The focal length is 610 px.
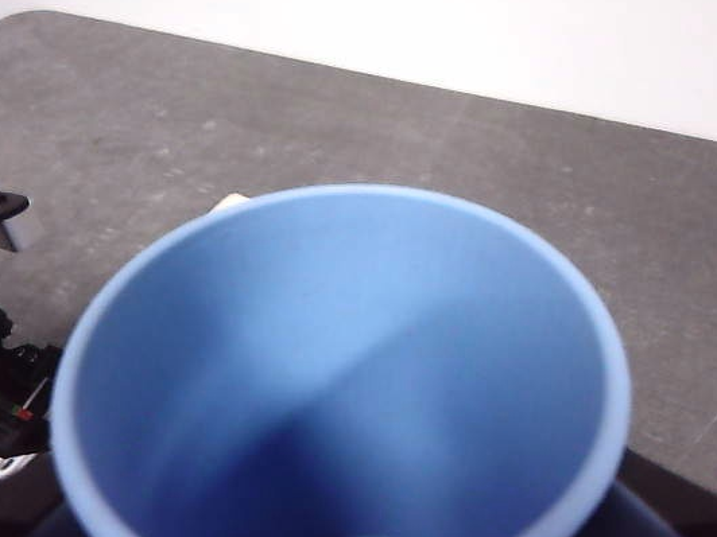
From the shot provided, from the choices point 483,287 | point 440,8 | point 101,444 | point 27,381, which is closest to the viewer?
point 101,444

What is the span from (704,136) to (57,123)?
734 mm

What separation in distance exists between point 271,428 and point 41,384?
296 millimetres

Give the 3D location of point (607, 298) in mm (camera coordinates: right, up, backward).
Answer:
(210, -25, -518)

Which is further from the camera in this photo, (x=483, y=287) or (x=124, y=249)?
(x=124, y=249)

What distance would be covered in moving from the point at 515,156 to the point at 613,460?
63.1 cm

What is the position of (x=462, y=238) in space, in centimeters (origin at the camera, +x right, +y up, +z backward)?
(2.0, 0.6, -11.4)

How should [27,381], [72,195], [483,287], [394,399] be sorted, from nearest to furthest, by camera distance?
[483,287] → [394,399] → [27,381] → [72,195]

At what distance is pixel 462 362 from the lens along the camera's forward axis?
0.412 ft

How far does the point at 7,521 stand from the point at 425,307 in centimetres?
8.1

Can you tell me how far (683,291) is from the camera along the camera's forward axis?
52.7 cm

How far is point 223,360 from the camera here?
0.12m

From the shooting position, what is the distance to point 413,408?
0.457 feet

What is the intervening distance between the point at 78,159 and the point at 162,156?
8.4cm

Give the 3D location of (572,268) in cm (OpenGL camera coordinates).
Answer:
(3.4, 0.0, -9.9)

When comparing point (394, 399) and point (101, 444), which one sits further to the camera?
point (394, 399)

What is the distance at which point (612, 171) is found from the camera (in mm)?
660

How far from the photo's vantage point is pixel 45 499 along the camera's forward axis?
0.288ft

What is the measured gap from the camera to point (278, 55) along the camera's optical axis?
832 millimetres

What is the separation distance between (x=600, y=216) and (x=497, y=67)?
24.5 cm

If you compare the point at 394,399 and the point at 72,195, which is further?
the point at 72,195

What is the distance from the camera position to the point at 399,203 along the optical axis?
11.7 cm

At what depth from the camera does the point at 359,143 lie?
682 millimetres
